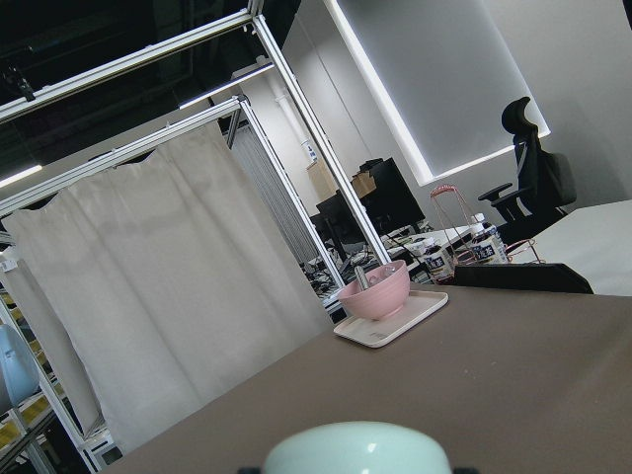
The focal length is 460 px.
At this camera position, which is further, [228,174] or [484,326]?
[228,174]

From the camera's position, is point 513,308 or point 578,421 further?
point 513,308

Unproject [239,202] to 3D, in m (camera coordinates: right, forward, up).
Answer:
(-0.322, 1.891, 0.135)

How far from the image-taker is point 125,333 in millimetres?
1737

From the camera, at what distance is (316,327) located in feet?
6.23

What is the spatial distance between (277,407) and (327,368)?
0.454 feet

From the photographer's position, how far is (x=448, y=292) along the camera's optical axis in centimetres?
108.1

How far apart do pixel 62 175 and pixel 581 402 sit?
1.81 meters

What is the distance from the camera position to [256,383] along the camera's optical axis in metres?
1.18

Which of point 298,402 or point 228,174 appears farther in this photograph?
point 228,174

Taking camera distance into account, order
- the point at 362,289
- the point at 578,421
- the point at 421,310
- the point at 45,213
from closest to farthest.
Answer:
1. the point at 578,421
2. the point at 421,310
3. the point at 362,289
4. the point at 45,213

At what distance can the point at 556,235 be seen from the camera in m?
1.41

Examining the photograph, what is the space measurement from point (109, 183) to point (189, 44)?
0.75 metres

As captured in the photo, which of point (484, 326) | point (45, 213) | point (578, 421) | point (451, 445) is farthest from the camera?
point (45, 213)

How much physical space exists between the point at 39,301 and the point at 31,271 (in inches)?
7.98

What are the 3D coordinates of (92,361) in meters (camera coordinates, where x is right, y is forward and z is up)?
(-0.846, 1.717, -0.476)

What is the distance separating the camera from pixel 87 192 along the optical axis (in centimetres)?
174.5

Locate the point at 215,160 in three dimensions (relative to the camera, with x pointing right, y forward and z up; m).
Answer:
(-0.420, 1.890, 0.311)

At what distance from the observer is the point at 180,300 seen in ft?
5.89

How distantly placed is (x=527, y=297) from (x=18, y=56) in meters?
1.32

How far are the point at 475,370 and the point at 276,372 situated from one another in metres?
0.64

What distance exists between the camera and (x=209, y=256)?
184.0cm

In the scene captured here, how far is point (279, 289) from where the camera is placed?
1.87m
